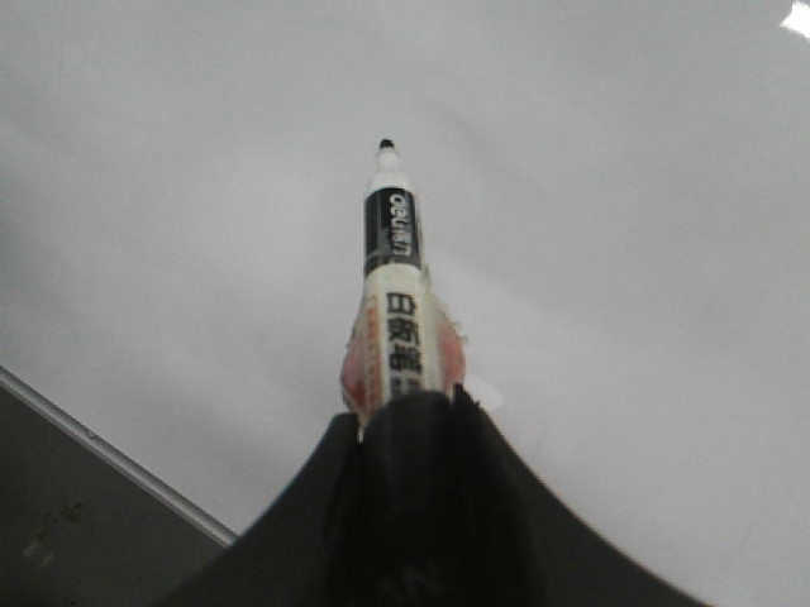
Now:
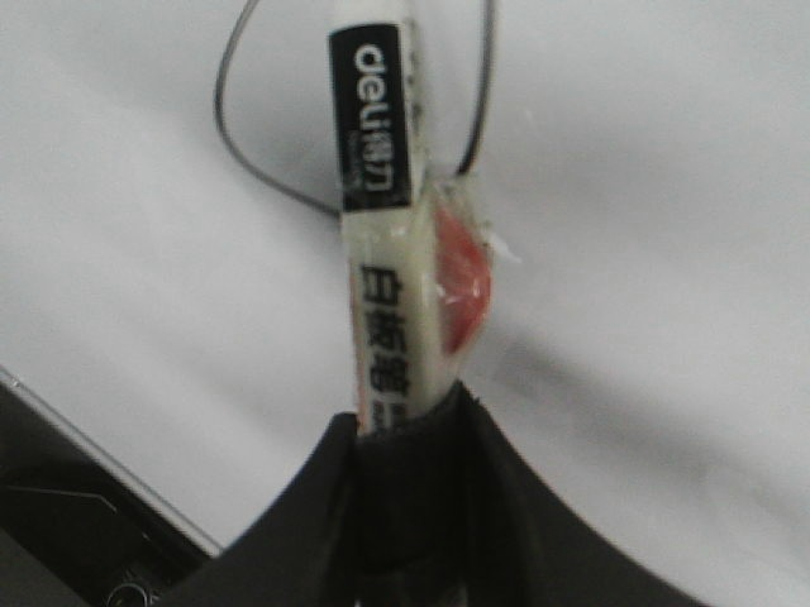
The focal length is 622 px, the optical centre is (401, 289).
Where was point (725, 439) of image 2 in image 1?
[561, 276]
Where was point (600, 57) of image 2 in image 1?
[463, 95]
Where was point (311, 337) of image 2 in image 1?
[342, 297]
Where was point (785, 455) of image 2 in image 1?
[587, 275]
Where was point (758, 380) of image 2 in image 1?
[562, 233]
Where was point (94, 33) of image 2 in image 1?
[226, 136]
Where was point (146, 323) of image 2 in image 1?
[227, 331]
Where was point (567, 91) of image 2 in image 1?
[454, 112]
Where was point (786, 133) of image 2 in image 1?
[534, 110]
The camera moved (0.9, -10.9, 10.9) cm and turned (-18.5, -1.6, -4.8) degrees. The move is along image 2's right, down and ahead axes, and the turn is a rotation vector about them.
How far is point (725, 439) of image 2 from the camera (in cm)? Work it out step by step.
Match in image 1: (561, 276)
Lens distortion: small
Without the rotation = (561, 276) rotated by (18.5, 1.6, 4.8) degrees = (599, 81)
Parallax in y = 81 − 439 = -358 px
Pixels from centre = 81 − 289 = -208 px
Depth = (focal length × move down − pixels from centre × move ahead) ÷ parallax = (622 × (-10.9) − (-208) × 10.9) ÷ (-358) = (-6779.8 − (-2267.2)) ÷ (-358) = -4512.6 ÷ (-358) = 12.6 cm
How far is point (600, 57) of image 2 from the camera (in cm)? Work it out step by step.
Match in image 1: (463, 95)
Lens distortion: small
Without the rotation = (463, 95) rotated by (18.5, 1.6, 4.8) degrees = (522, -153)
Parallax in y = -153 − 57 = -210 px
Pixels from centre = -153 − 289 = -442 px
Depth = (focal length × move down − pixels from centre × move ahead) ÷ parallax = (622 × (-10.9) − (-442) × 10.9) ÷ (-210) = (-6779.8 − (-4817.8)) ÷ (-210) = -1962 ÷ (-210) = 9.3 cm
